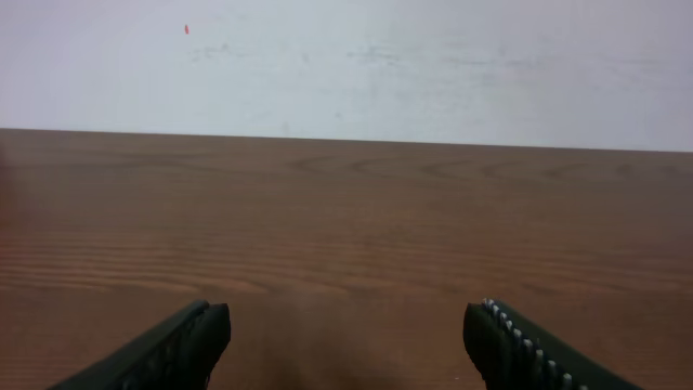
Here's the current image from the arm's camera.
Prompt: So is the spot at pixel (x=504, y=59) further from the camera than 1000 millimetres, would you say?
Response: no

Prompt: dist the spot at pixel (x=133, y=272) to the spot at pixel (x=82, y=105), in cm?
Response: 40.6 centimetres

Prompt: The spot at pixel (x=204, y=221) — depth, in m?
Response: 0.399 metres

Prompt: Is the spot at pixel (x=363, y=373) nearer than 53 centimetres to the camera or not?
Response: yes

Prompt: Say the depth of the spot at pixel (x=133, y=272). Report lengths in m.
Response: 0.326 metres

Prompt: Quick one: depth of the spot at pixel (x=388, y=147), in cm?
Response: 60.1 centimetres

